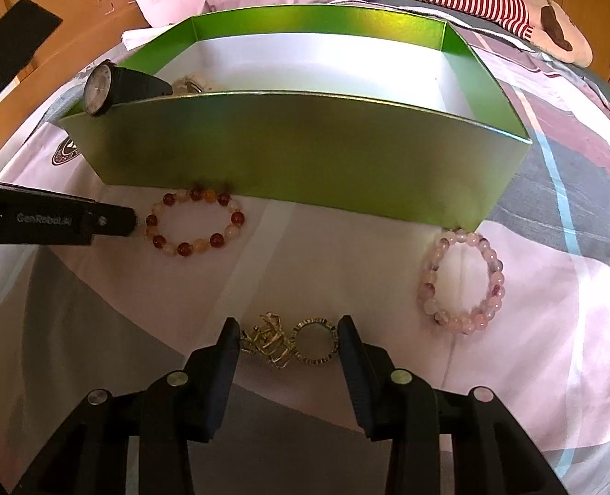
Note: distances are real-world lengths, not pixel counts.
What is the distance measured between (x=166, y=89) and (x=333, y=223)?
0.436ft

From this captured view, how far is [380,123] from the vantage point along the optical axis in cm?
10.3

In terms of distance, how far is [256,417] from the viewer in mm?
104

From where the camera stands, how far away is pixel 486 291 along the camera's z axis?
5.00 inches

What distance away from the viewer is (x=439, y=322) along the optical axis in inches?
4.76

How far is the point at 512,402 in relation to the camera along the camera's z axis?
0.313 feet

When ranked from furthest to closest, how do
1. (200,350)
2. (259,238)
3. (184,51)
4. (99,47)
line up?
(99,47), (184,51), (259,238), (200,350)

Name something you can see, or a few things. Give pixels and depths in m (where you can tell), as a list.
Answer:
- gold watch [295,342]: 0.121 m
- bed sheet [549,391]

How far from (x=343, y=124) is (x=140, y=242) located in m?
0.133

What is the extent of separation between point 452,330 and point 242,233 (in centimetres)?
12.0

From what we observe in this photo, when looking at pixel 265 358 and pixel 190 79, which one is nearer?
pixel 265 358

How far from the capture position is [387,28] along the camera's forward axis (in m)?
0.204

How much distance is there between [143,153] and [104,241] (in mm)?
64

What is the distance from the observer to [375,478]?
0.087 meters

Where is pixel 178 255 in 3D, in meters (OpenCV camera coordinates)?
(-0.070, 0.004, 0.147)

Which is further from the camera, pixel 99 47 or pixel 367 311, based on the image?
pixel 99 47

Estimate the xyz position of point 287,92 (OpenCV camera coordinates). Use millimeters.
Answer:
(-6, -61, 99)

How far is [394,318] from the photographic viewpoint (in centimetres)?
12.4
